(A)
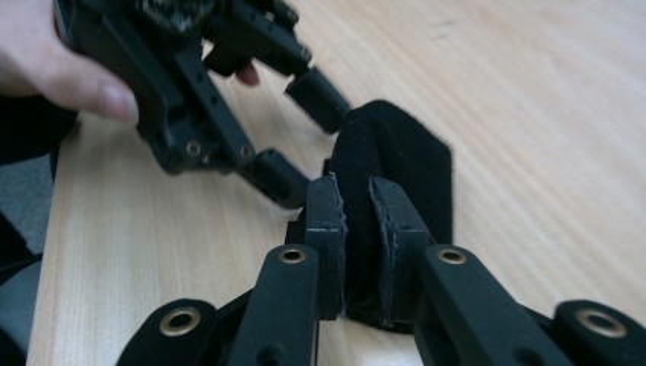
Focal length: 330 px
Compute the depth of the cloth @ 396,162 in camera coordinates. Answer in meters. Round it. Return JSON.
{"estimate_m": 0.12}
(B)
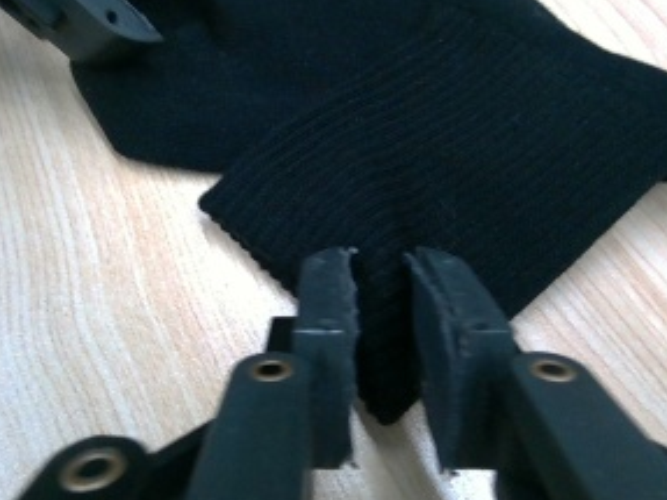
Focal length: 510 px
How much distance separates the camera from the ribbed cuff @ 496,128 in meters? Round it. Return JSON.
{"estimate_m": 0.11}
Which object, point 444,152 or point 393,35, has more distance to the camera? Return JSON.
{"estimate": "point 393,35"}
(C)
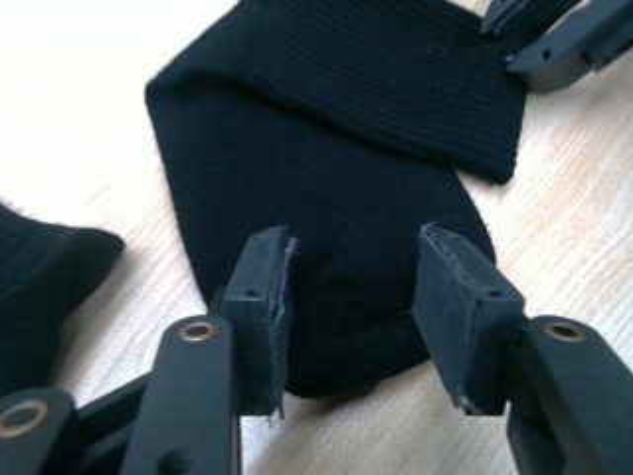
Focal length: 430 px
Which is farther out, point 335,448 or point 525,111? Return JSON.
{"estimate": "point 525,111"}
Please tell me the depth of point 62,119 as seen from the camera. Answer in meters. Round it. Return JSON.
{"estimate_m": 0.15}
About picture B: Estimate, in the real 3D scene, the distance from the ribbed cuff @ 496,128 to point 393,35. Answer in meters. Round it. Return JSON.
{"estimate_m": 0.04}
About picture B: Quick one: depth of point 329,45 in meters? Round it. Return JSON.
{"estimate_m": 0.14}
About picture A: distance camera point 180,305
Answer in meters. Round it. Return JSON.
{"estimate_m": 0.06}
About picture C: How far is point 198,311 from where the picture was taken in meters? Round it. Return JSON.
{"estimate_m": 0.11}
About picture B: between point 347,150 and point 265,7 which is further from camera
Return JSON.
{"estimate": "point 265,7"}
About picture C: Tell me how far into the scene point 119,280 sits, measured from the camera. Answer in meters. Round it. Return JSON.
{"estimate_m": 0.12}
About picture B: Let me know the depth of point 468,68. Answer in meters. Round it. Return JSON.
{"estimate_m": 0.12}
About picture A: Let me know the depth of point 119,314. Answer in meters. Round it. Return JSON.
{"estimate_m": 0.14}
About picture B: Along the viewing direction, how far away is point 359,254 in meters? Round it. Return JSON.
{"estimate_m": 0.10}
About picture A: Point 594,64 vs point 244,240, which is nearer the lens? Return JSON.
{"estimate": "point 244,240"}
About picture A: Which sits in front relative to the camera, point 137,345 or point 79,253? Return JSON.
{"estimate": "point 137,345"}
